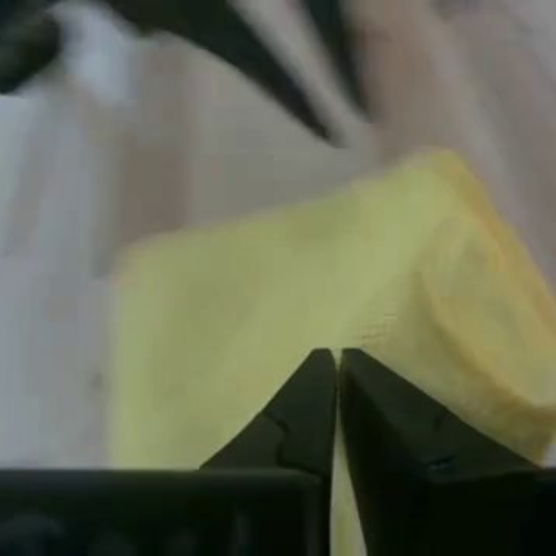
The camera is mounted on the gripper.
Q: Where's the yellow towel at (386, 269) relative to the claw, left or right? Reply in plain English.
A: Confirmed: right.
Q: Moving forward 9 cm along where it's aimed, does the hand stay short of the yellow towel?
A: no
